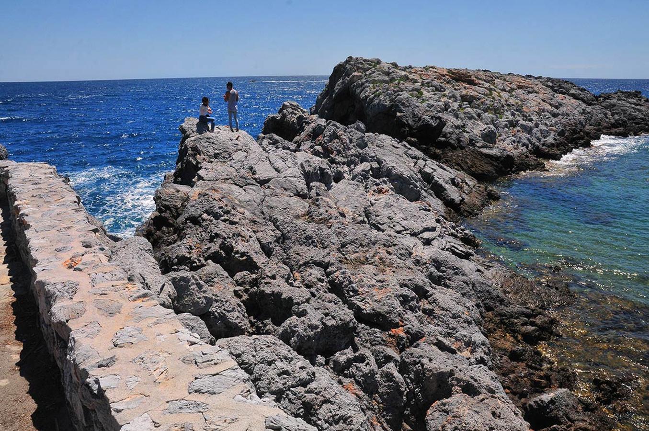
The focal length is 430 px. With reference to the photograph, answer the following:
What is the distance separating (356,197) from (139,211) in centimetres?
1687

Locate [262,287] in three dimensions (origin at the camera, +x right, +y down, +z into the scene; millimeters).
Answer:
(-1686, 1954, 11789)

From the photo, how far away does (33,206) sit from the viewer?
518 inches

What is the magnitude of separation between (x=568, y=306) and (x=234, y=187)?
1363 centimetres

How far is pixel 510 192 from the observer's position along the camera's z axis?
104ft

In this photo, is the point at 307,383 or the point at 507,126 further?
the point at 507,126

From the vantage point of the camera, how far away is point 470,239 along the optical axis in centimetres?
2188

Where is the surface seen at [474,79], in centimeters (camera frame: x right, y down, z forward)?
(1832, -1665, 5278)

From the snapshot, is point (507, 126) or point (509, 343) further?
point (507, 126)

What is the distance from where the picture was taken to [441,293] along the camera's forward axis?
14031 mm

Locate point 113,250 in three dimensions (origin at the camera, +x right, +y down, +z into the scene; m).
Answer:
(-5.85, 0.96, 11.96)

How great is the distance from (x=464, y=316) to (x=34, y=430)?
36.7 feet

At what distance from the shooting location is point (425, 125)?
3644 cm

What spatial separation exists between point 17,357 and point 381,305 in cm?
876

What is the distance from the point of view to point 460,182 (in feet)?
96.5

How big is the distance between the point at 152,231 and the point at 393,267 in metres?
7.95

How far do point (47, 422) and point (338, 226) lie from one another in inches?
372

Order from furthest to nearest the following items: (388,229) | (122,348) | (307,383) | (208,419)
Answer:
(388,229), (307,383), (122,348), (208,419)

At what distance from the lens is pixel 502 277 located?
18.4 metres

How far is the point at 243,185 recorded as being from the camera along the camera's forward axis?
52.6 feet

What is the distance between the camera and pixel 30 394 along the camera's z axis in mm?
8609

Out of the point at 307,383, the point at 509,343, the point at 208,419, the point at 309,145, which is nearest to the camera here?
the point at 208,419

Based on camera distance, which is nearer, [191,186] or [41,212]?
[41,212]
